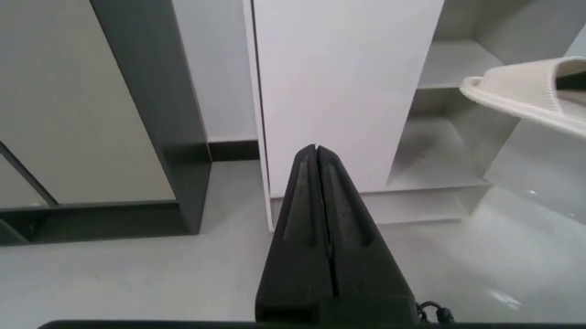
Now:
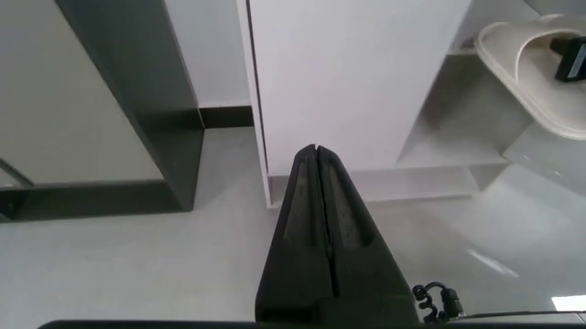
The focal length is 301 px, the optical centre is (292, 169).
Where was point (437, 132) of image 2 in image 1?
[421, 159]
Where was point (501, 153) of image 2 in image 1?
[481, 176]
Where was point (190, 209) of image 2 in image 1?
[197, 233]
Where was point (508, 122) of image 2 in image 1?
[484, 149]
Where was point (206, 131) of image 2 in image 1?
[213, 163]
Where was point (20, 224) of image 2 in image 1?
[37, 246]
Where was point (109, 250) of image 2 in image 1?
[118, 271]
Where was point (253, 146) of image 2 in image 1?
[256, 177]
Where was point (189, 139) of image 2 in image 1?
[198, 169]
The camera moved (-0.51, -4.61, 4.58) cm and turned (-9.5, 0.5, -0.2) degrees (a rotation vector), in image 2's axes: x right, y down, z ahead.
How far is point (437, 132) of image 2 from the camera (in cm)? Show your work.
Same point in image 1: (421, 159)
Lens distortion: small
Corrected for the turn = (421, 159) rotated by (9.5, -0.5, 0.2) degrees = (420, 109)
Disparity in y = 109 - 132 = -23 px
Pixels from centre = 109 - 169 = -60 px
Depth = (focal length × move down - pixels from centre × move ahead) / disparity = (301 × (-4.61) - (-60) × 4.58) / (-23) = (-1387.61 - (-274.8)) / (-23) = -1112.81 / (-23) = 48.4 cm
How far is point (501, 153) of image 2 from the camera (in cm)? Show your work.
Same point in image 1: (481, 176)
Lens distortion: small
Corrected for the turn = (481, 176) rotated by (9.5, -0.5, 0.2) degrees = (479, 127)
Disparity in y = 127 - 153 = -26 px
Pixels from centre = 127 - 169 = -42 px
Depth = (focal length × move down - pixels from centre × move ahead) / disparity = (301 × (-4.61) - (-42) × 4.58) / (-26) = (-1387.61 - (-192.36)) / (-26) = -1195.25 / (-26) = 46.0 cm
